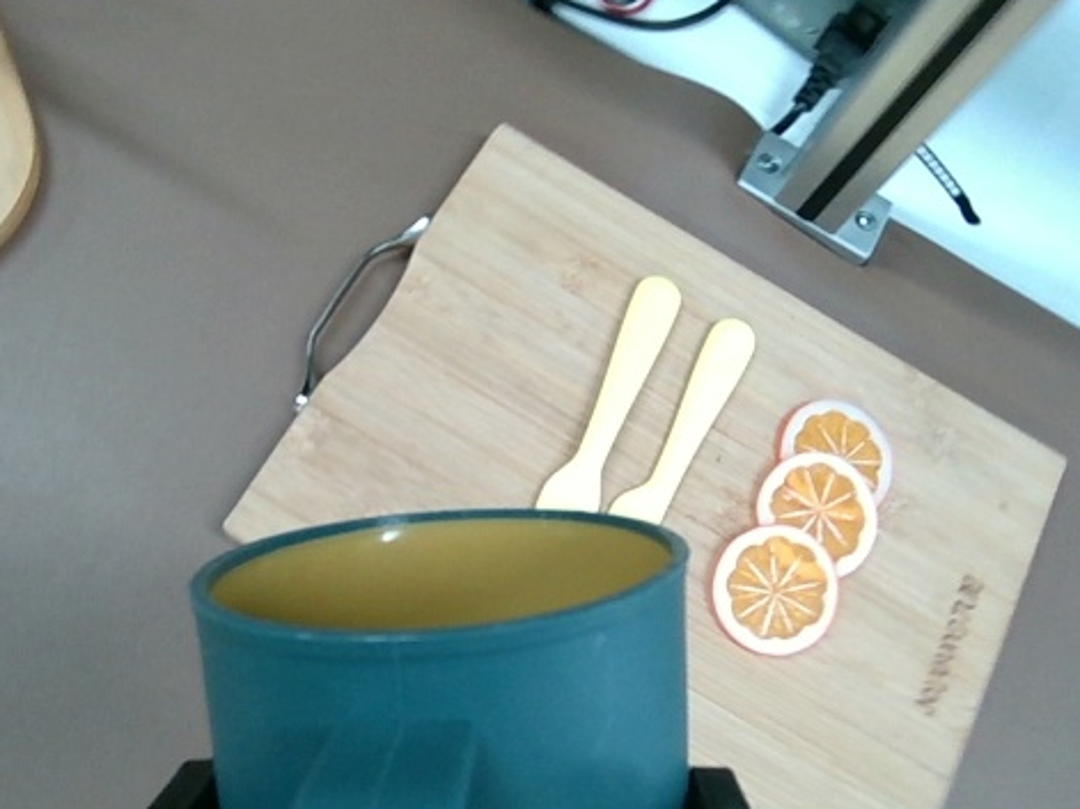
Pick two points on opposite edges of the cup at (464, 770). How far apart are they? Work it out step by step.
Real size ~ 7.0 cm
Edges: (217, 772), (687, 769)
Size in pixels = sqrt((687 - 217)**2 + (772 - 769)**2) = 470 px
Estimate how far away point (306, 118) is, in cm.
43.5
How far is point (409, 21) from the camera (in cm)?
45.9
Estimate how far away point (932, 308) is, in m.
0.47
